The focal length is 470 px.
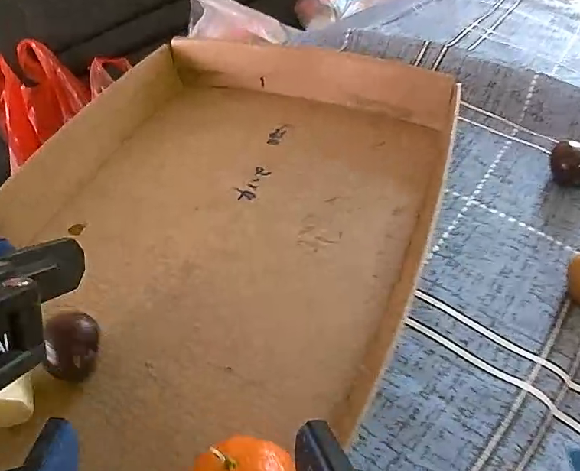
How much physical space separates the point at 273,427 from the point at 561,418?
0.375 feet

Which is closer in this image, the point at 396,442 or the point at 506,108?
the point at 396,442

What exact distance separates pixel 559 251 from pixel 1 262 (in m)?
0.23

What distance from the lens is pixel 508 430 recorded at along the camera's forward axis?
15.2cm

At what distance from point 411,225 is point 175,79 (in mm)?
205

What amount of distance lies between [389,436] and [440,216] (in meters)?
0.12

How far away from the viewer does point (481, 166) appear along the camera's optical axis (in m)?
0.26

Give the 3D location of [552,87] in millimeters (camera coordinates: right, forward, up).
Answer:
(182, 274, 104)

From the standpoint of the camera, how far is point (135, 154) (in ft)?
0.92

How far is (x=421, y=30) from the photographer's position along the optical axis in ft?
1.22

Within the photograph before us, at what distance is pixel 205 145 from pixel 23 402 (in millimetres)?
181

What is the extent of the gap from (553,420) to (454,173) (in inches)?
5.64

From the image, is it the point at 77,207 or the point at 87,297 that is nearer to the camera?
the point at 87,297

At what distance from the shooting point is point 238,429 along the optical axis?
161 mm

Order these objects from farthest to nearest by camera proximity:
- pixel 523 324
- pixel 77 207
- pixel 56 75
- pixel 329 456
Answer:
pixel 56 75, pixel 77 207, pixel 523 324, pixel 329 456

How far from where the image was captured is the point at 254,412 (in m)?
0.17

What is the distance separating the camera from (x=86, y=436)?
16.0cm

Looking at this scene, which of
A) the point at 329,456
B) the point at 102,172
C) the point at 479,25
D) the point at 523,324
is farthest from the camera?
the point at 479,25

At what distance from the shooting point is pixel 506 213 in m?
0.23

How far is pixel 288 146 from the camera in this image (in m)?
0.27

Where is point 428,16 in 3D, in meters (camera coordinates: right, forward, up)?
(0.137, 0.394, 0.204)

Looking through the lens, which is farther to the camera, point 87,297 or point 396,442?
point 87,297

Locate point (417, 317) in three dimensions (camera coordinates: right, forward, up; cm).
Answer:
(5.5, 19.3, -3.3)
